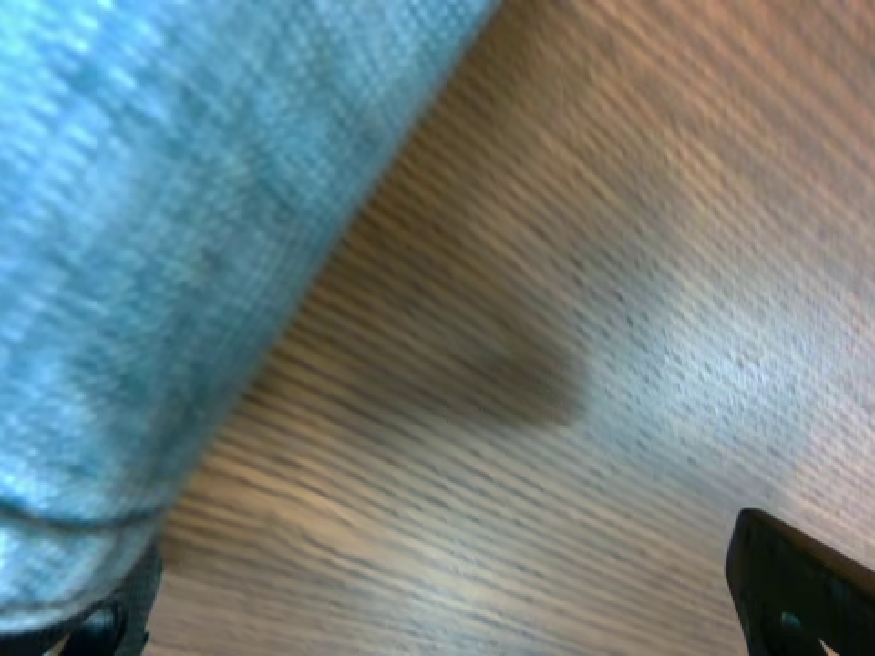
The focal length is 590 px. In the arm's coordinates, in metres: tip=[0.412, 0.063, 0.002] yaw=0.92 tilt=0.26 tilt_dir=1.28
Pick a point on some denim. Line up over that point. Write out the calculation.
Denim: pixel (128, 152)
Spot straight below the gripper: (420, 475)
Offset right in the picture ≈ -0.038 m
Offset up in the picture ≈ 0.060 m
Picture right, in the arm's axes = (cos(yaw), sin(yaw)) = (cos(0.92), sin(0.92)) = (0.606, 0.796)
Picture up, in the arm's axes = (-sin(yaw), cos(yaw)) = (-0.796, 0.606)
Move = offset right × picture right + offset up × picture up = -0.038 × (0.606, 0.796) + 0.060 × (-0.796, 0.606) = (-0.071, 0.006) m
New position = tip + move = (0.412, 0.063) + (-0.071, 0.006) = (0.341, 0.069) m
Distance to move = √((-0.071)² + 0.006²) = 0.071 m
Lined up before moving (within 0.02 m)? 0.071 ≥ 0.02, so no
